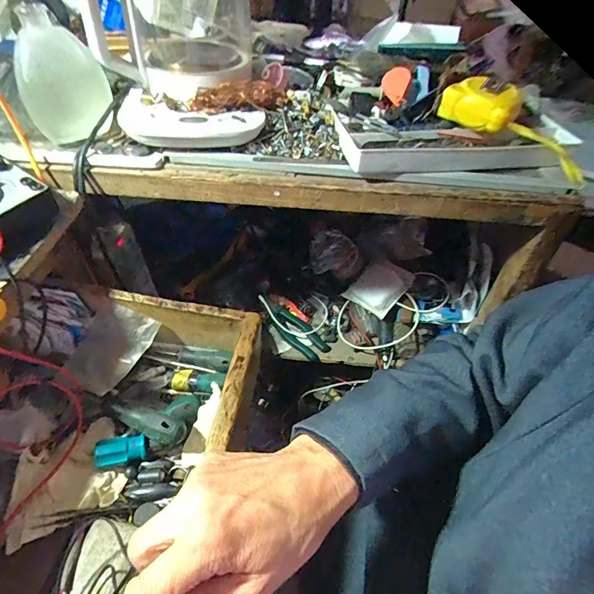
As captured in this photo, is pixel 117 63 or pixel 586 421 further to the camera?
pixel 117 63

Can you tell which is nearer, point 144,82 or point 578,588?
point 578,588

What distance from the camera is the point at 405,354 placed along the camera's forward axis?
0.733 metres

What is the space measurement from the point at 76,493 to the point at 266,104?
47.4 cm

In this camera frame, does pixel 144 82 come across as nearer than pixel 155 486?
No

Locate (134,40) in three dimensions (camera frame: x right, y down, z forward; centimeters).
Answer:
(-18.4, -29.0, 45.0)

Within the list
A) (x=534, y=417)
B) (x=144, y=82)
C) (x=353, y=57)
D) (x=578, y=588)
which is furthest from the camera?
(x=353, y=57)

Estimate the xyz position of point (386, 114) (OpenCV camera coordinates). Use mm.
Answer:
(108, -220, 478)

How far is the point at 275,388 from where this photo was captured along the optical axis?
3.215 feet

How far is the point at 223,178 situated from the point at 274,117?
0.107 metres

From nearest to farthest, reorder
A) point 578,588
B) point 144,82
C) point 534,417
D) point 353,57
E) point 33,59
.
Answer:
1. point 578,588
2. point 534,417
3. point 33,59
4. point 144,82
5. point 353,57

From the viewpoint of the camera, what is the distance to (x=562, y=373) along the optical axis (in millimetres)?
262

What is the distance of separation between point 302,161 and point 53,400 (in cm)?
37.7

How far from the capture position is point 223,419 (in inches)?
14.65

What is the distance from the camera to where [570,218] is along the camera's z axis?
445mm

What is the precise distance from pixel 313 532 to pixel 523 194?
1.337 ft

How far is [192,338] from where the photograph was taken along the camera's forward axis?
495 mm

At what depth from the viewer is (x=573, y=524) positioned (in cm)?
21.1

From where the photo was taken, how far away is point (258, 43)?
0.552 meters

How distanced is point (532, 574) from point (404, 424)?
0.112 metres

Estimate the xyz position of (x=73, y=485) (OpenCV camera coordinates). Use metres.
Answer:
(-0.223, 0.188, 0.397)

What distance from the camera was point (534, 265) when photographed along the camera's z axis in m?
0.496

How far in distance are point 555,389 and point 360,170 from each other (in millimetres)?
280
